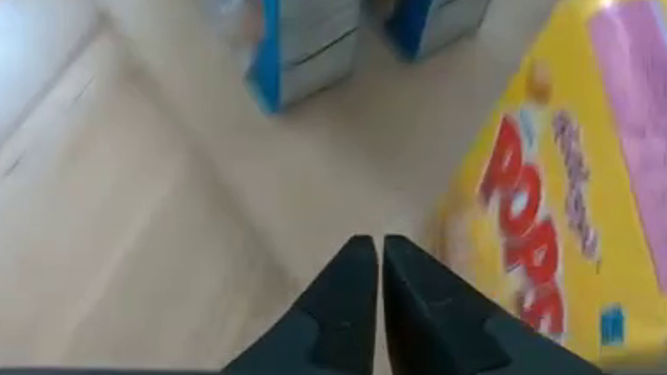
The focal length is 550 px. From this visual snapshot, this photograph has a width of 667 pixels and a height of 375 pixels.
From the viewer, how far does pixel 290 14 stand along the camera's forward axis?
188 mm

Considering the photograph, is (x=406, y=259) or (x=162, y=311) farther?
(x=162, y=311)

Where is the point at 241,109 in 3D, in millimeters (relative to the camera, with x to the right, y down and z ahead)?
(-40, -34, 240)

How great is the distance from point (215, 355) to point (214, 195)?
0.239 ft

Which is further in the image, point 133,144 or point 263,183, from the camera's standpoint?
point 133,144

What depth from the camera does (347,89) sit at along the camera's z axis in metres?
0.239

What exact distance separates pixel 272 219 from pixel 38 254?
0.385ft

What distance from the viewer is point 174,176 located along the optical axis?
267 millimetres

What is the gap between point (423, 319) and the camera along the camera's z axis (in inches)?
2.92

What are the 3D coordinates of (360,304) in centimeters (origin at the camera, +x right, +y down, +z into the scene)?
(0.4, 1.6, 7.5)

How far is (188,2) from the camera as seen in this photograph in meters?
0.263

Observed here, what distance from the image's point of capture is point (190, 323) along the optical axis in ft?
0.789

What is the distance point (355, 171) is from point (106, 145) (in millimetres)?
132

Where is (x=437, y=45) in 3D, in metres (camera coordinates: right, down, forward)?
(0.046, -0.063, 0.244)

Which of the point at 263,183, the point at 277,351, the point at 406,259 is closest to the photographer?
the point at 277,351

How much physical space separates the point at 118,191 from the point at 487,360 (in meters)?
0.236

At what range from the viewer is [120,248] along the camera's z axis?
25.4 cm

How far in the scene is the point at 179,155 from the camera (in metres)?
0.271

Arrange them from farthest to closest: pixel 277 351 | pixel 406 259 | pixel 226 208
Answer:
pixel 226 208
pixel 406 259
pixel 277 351

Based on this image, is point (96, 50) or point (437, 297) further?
point (96, 50)

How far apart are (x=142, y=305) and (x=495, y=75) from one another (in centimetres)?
18.6

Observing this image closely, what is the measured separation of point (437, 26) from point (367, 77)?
37 millimetres

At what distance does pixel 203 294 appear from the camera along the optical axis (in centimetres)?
24.5
